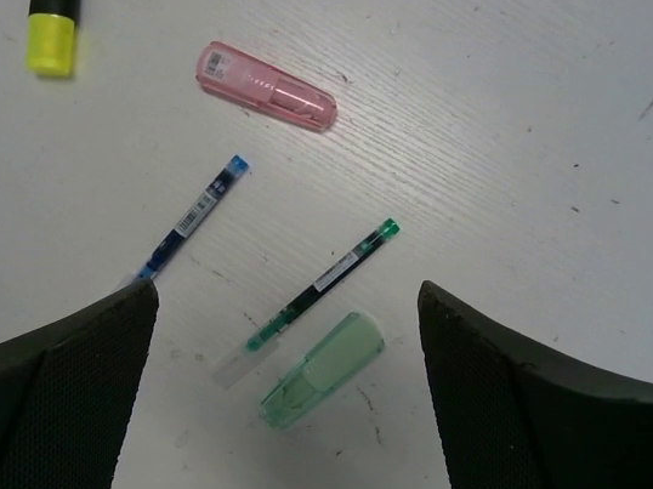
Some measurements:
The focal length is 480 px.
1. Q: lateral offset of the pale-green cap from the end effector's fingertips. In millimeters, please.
Right: 15 millimetres
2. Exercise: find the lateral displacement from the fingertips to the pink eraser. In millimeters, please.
Left: 18 millimetres
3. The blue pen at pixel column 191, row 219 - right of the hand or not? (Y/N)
N
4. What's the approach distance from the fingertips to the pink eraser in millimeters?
159 millimetres
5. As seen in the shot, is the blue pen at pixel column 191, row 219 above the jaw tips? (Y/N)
Y
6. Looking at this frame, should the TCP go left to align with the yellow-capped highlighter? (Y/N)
Y
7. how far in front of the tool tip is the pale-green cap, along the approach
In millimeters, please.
32 millimetres
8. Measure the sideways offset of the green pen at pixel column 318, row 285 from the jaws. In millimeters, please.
Right: 13 millimetres
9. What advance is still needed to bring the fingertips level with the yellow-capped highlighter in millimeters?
207 millimetres
